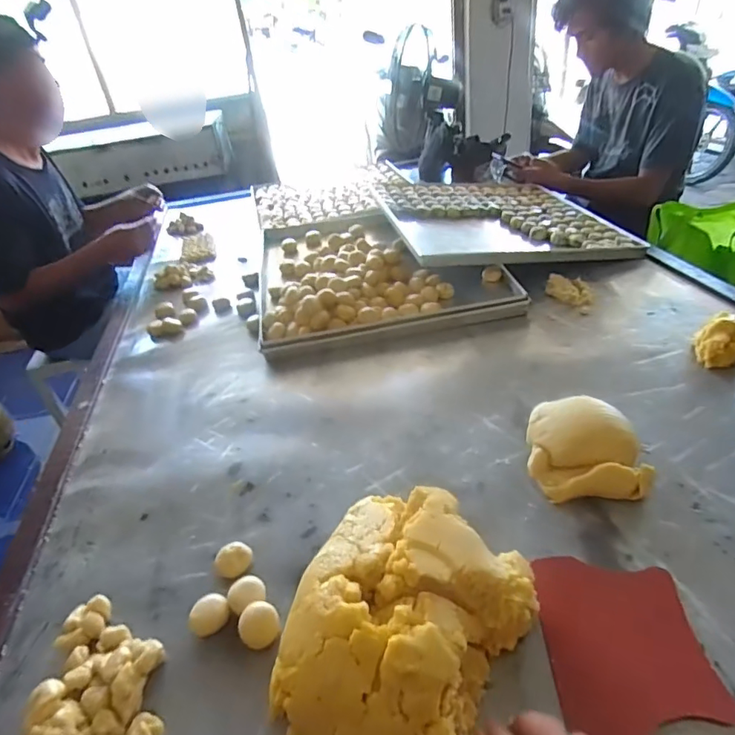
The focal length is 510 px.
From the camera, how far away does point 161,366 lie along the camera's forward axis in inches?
37.03

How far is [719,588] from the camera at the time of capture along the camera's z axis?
487mm

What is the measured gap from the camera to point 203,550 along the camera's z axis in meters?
0.596

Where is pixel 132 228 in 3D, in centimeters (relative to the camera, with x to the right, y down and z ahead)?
(-54.3, -32.2, 116.9)

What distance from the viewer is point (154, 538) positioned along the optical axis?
619mm

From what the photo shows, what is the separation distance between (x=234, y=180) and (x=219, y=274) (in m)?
1.674

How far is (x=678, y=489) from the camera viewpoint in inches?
23.11

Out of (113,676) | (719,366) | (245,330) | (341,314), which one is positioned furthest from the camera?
(245,330)

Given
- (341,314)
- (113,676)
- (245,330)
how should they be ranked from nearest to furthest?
(113,676) → (341,314) → (245,330)

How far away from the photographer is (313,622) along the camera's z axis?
435 millimetres

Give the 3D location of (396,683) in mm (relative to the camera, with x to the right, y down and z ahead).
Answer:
(23, 243, 389)

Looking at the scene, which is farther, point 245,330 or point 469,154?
point 469,154

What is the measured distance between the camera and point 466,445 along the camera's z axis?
680 millimetres

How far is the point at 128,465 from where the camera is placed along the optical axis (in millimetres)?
731

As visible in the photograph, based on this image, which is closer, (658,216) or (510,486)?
(510,486)

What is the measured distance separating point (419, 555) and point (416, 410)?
0.313m

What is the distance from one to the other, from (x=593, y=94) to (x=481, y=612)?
5.070 ft

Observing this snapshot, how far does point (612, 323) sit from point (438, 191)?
2.068 feet

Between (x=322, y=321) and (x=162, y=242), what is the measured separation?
30.37 inches

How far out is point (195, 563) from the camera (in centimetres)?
58.5

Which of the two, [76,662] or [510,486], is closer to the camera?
[76,662]

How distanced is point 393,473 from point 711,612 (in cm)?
35.5

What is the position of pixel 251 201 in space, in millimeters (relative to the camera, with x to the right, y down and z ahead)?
(-359, -512, 1561)
